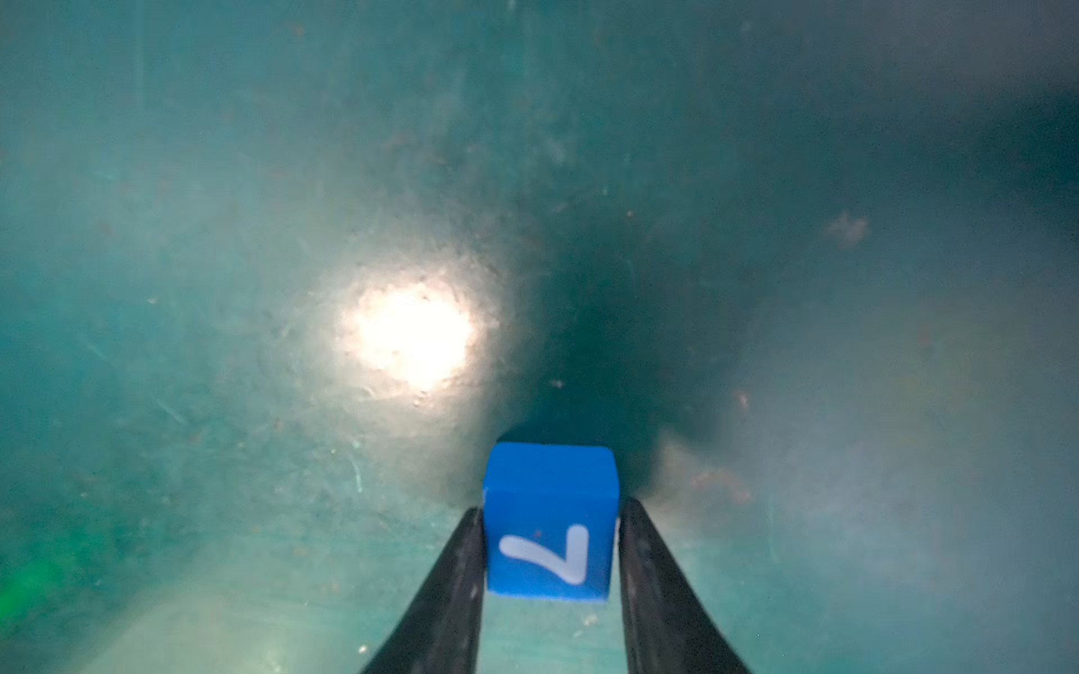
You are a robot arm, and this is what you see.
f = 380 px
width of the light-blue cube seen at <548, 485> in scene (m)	0.03
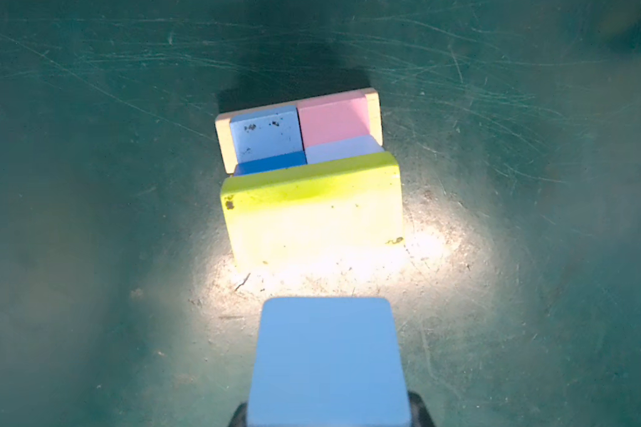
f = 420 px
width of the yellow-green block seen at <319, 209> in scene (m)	0.03
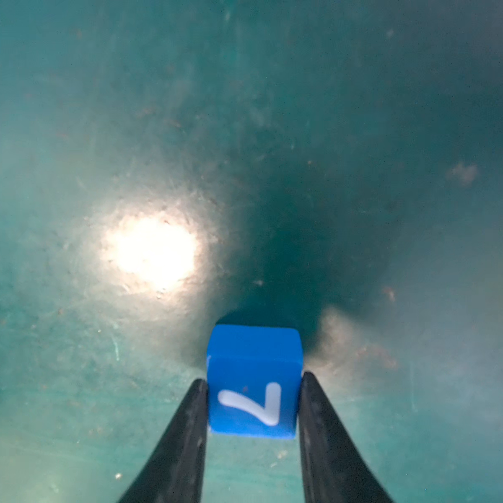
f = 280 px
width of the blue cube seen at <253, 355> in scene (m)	0.03
